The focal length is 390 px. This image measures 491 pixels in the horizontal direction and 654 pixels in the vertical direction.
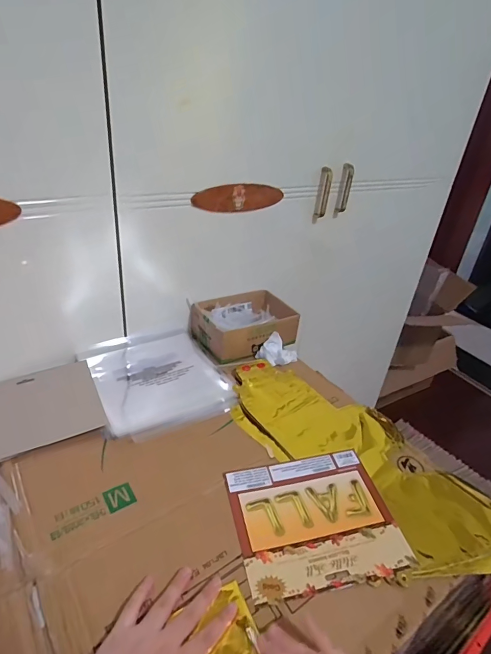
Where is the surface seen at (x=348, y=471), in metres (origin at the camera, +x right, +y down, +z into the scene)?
(0.141, 0.197, 0.540)

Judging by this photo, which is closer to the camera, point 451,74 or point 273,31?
point 451,74

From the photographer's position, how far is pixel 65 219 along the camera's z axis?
0.614 m

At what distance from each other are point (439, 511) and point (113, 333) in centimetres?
58.4

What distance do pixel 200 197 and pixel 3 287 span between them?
346 mm

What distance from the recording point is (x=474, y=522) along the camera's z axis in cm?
50.0

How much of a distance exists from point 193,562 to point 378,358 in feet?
3.811

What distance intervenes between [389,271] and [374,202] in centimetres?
22.7

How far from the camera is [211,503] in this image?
1.600 ft

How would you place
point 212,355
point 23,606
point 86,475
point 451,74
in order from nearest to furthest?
point 23,606
point 86,475
point 212,355
point 451,74

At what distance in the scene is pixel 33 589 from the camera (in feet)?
1.291

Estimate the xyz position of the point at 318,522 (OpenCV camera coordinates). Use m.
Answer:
(0.088, 0.237, 0.480)

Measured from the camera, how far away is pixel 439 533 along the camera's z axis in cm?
49.2

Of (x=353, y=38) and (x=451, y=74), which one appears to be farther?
(x=353, y=38)

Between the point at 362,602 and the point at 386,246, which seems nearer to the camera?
the point at 362,602

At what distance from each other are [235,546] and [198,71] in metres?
0.695

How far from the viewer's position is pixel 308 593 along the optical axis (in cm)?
41.5

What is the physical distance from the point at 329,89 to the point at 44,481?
122.3 cm

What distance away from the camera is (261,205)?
2.495 feet

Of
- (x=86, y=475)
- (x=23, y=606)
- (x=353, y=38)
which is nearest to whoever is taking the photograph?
(x=23, y=606)

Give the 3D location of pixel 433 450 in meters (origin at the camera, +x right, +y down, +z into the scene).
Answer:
(0.448, 0.295, 0.940)

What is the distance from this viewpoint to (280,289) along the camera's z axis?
153.9cm

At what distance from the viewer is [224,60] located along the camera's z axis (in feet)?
2.086
